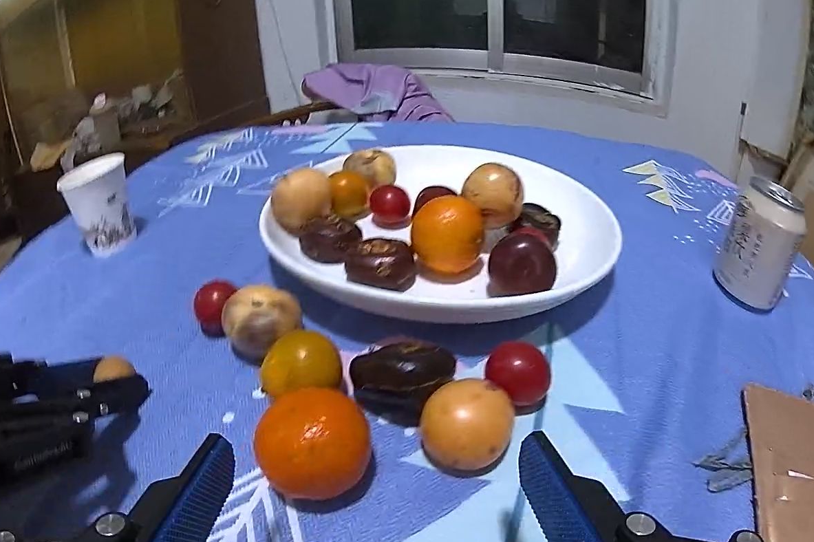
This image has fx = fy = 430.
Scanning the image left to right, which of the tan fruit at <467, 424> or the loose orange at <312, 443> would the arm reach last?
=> The tan fruit
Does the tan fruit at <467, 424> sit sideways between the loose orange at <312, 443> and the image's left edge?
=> No
